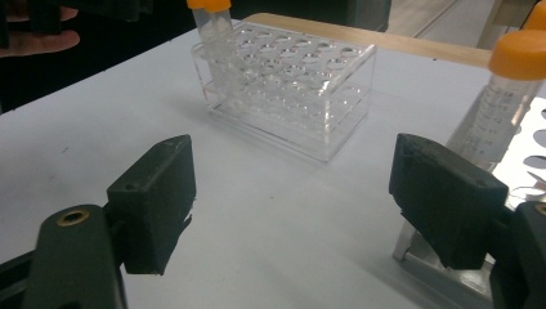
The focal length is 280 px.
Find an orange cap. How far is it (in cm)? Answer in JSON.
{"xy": [518, 56], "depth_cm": 9.9}
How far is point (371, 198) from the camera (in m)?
0.212
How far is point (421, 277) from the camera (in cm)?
16.7
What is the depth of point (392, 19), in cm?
220.8
